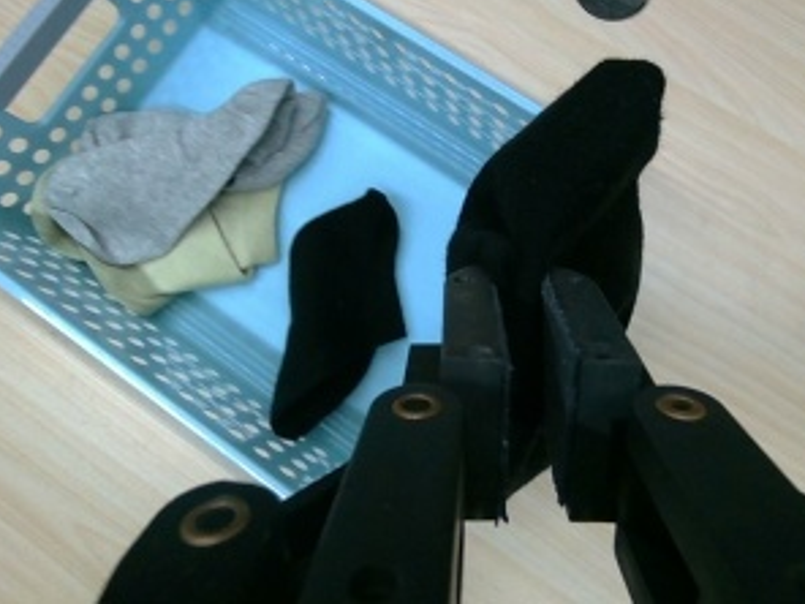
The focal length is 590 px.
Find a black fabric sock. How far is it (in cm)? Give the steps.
Pixel: (344, 257)
Edges: (332, 410), (359, 199)
Size in pixels = √((359 - 332)² + (410 - 199)²) = 213 px
Actual size ≈ 11.5 cm
Distance from the camera = focal length × actual size / size in pixels = 590 × 11.5 / 213 = 31.9 cm
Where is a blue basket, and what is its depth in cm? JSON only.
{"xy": [235, 17], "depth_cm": 37.3}
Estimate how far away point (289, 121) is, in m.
0.338
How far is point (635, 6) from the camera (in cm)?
37.3
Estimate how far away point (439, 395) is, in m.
0.073
